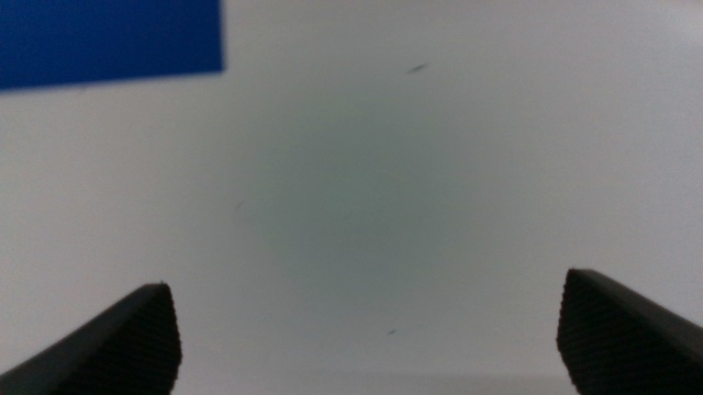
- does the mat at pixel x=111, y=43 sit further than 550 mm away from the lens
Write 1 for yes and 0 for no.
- 0
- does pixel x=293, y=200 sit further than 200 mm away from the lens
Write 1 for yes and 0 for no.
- 1
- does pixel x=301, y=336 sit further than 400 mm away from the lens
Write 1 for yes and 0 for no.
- 0
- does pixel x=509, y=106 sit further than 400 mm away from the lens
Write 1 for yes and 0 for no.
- 0
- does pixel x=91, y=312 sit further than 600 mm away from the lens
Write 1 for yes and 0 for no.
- 0
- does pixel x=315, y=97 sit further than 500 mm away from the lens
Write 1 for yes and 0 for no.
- 0
